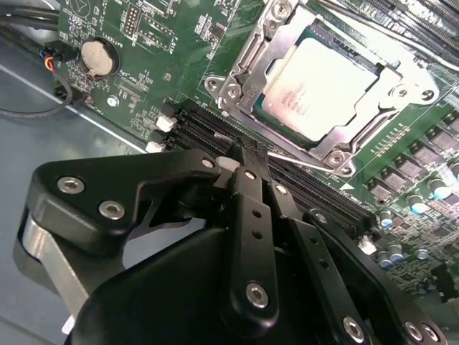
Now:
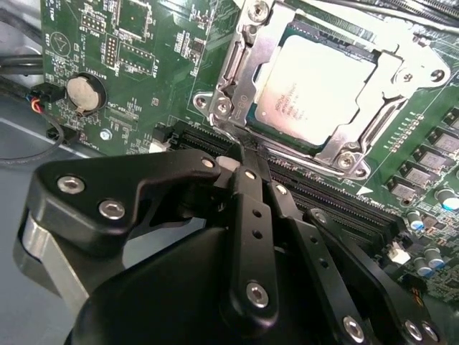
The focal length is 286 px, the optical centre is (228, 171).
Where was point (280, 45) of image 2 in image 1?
[296, 45]
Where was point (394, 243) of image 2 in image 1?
[365, 236]
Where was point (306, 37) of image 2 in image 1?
[321, 41]
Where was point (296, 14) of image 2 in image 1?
[316, 19]
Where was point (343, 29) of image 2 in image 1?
[355, 39]
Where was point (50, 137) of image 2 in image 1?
[57, 96]
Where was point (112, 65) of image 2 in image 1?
[130, 34]
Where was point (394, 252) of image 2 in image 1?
[363, 244]
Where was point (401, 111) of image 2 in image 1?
[391, 121]
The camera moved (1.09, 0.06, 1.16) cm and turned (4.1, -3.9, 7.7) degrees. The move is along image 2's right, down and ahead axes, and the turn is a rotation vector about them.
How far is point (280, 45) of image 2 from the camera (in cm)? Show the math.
Same point in image 1: (296, 45)
Lens distortion: small
With the camera's turn undone = (296, 45) rotated by (-4.1, 3.9, -7.7) degrees = (298, 58)
Disparity in x = 298 − 280 = 18 px
Pixels from centre = 298 − 228 = 70 px
Depth = (focal length × move right − pixels from centre × move ahead) ÷ disparity = (286 × 1.09 − 70 × 1.16) ÷ 18 = (311.74 − 81.2) ÷ 18 = 230.54 ÷ 18 = 12.8 cm
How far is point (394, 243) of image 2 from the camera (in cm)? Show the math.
Same point in image 1: (365, 236)
Lens distortion: small
With the camera's turn undone = (365, 236) rotated by (-4.1, 3.9, -7.7) degrees = (402, 239)
Disparity in x = 402 − 394 = 8 px, too small to triangulate
Depth by eye ≈ 15.8 cm
